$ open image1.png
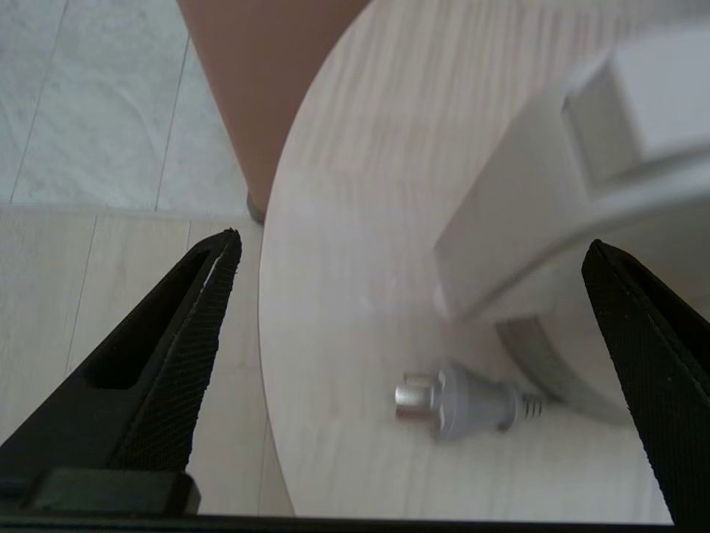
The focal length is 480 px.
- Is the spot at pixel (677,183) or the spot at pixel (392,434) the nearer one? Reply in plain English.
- The spot at pixel (677,183).
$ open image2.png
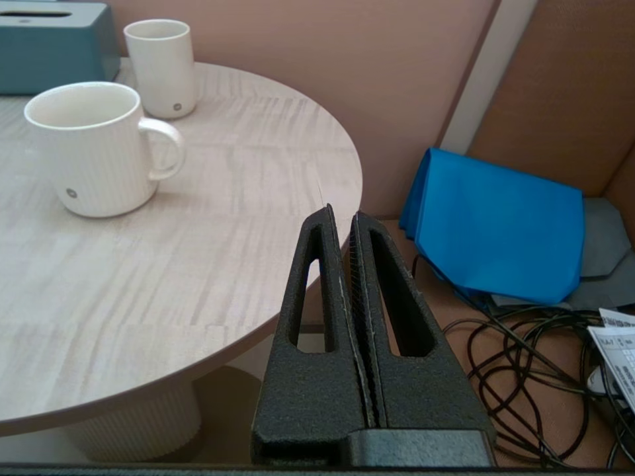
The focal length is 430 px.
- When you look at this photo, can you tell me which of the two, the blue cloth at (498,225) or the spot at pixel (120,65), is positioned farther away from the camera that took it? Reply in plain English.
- The blue cloth at (498,225) is farther.
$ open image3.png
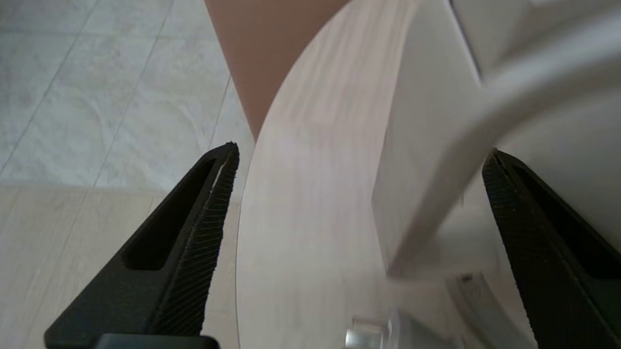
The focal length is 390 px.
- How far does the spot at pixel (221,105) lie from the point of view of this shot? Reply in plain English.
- I'd estimate 126.9 centimetres.
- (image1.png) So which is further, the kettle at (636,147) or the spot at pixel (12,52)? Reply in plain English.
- That's the spot at pixel (12,52).
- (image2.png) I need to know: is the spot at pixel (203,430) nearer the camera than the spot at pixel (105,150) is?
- no
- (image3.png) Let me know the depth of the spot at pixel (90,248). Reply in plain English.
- Estimated at 105.8 centimetres.
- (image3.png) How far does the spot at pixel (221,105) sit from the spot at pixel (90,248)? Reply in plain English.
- I'd say 56.1 centimetres.
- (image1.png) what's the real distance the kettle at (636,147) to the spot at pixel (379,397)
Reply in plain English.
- Looks like 18.8 centimetres.
